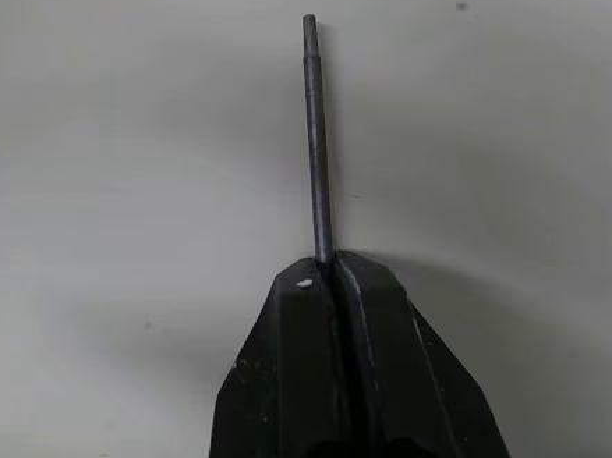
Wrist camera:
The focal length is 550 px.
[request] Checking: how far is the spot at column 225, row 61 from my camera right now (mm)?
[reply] 111 millimetres
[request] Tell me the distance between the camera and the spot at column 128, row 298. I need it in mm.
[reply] 109 millimetres
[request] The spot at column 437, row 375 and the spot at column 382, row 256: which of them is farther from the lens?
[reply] The spot at column 382, row 256
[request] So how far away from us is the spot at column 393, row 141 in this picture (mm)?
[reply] 111 millimetres
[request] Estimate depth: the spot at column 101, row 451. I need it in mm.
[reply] 107 millimetres
